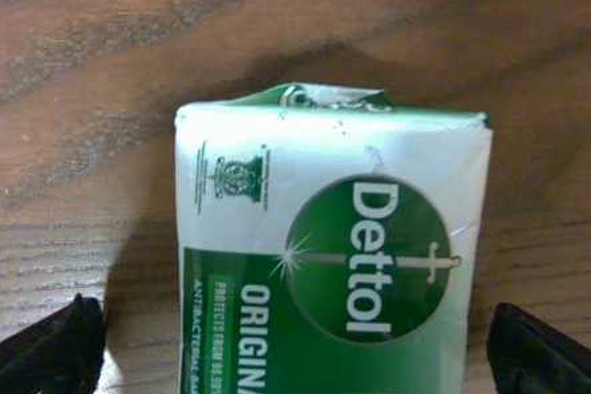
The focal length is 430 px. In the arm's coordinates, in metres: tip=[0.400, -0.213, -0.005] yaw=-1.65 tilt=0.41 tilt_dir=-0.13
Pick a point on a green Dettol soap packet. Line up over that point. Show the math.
Green Dettol soap packet: at (332, 247)
Going straight down, the gripper lands at: (294, 336)
Offset right in the image ≈ 0.005 m
Offset up in the image ≈ 0.024 m
Image right, in the arm's axes = (cos(yaw), sin(yaw)) = (cos(-1.65), sin(-1.65)) = (-0.079, -0.997)
Image up, in the arm's axes = (-sin(yaw), cos(yaw)) = (0.997, -0.079)
Move = offset right × image right + offset up × image up = 0.005 × (-0.079, -0.997) + 0.024 × (0.997, -0.079) = (0.024, -0.007) m
Goal = tip + move = (0.400, -0.213) + (0.024, -0.007) = (0.424, -0.220) m
Length of the move = √(0.024² + (-0.007)²) = 0.025 m
Lined up before the move (within 0.02 m)? 0.025 ≥ 0.02, so no
